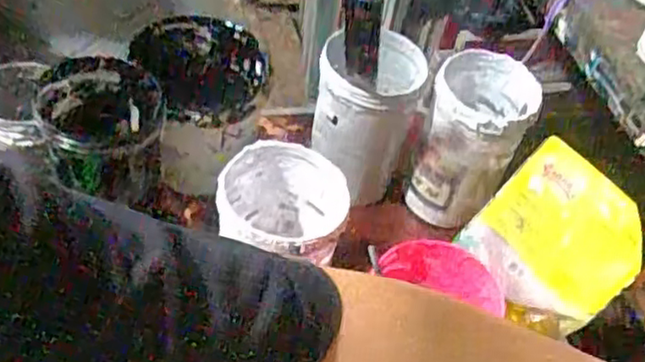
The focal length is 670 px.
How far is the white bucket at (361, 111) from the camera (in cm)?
66.1
